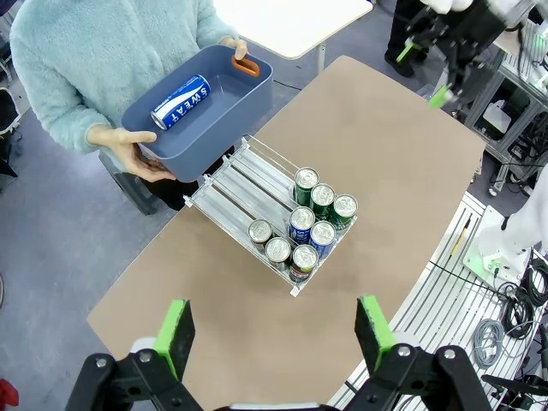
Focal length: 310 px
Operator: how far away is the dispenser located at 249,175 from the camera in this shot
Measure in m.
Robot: 0.822
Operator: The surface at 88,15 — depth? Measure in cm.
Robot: 42.2
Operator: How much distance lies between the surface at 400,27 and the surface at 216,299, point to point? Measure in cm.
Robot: 212.4
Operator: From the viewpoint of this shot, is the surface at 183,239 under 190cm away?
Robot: Yes.
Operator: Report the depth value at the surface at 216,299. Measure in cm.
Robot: 70.9
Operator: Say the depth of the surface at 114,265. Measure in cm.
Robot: 165.2
